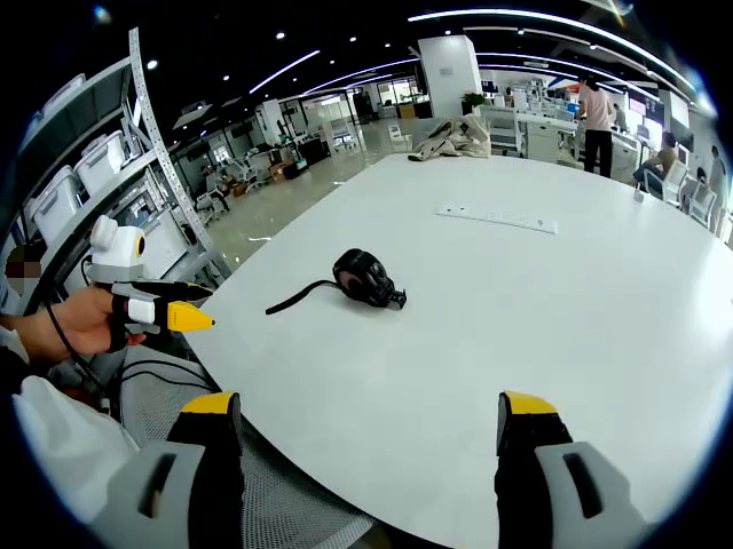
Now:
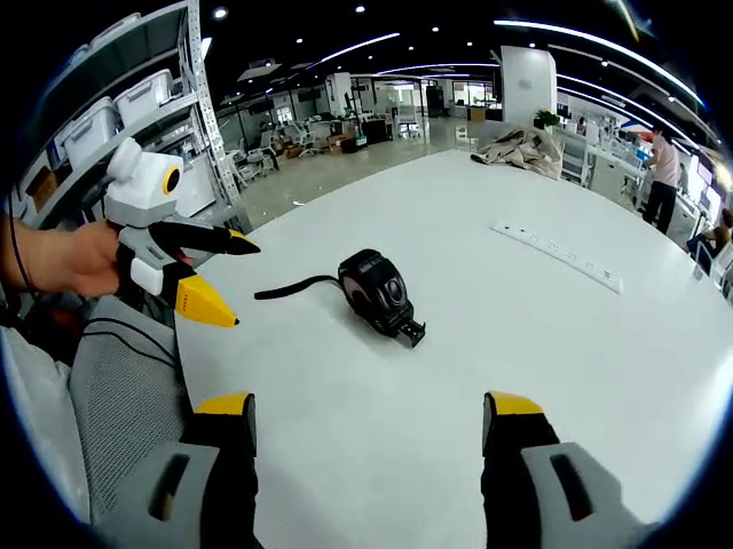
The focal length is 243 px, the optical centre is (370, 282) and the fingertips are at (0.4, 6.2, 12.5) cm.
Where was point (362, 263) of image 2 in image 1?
[350, 259]
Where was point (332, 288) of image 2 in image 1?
[328, 289]
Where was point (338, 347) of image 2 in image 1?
[345, 327]
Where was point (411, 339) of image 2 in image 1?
[398, 303]
